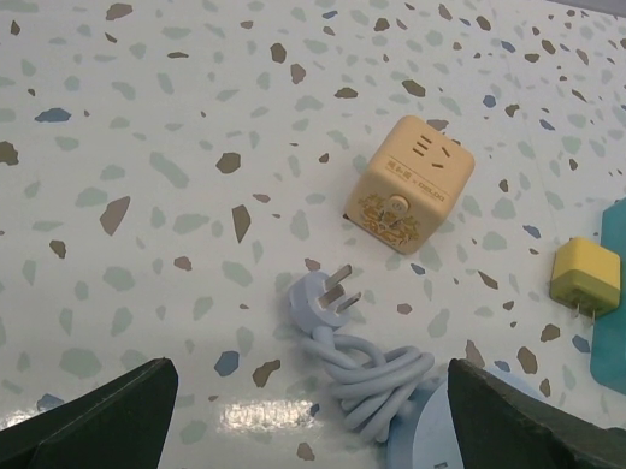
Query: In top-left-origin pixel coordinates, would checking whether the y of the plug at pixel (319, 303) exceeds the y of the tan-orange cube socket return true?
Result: yes
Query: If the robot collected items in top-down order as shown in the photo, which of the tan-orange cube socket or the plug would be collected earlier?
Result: the tan-orange cube socket
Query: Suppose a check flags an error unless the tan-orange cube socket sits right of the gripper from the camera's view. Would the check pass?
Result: yes
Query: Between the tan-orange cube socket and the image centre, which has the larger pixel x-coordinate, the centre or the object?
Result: the object
